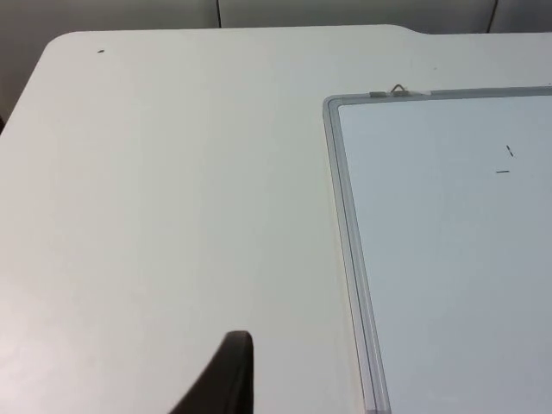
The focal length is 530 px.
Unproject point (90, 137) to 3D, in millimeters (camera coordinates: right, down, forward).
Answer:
(-210, -88, 592)

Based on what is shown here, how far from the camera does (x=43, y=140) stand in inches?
23.24

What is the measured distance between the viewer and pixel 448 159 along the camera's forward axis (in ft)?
1.80

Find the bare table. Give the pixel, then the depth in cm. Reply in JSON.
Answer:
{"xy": [173, 198], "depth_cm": 52.7}

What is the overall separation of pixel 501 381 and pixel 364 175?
0.23 m

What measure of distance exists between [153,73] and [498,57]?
0.44 metres

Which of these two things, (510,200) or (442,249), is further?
(510,200)

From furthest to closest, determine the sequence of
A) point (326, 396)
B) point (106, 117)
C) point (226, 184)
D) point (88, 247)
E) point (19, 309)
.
point (106, 117)
point (226, 184)
point (88, 247)
point (19, 309)
point (326, 396)

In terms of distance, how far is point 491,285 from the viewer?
44.8 cm

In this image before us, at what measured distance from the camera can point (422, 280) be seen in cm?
45.2

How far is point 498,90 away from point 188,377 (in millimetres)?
477

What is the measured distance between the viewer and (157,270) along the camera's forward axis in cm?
47.0

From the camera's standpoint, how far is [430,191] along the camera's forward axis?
0.52 meters

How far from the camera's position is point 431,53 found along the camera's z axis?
69.1 centimetres

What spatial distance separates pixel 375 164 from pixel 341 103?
0.347 feet

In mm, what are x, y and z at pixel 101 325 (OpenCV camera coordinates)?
(-145, 89, 434)

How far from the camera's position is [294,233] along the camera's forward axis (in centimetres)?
49.4

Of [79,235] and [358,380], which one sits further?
[79,235]
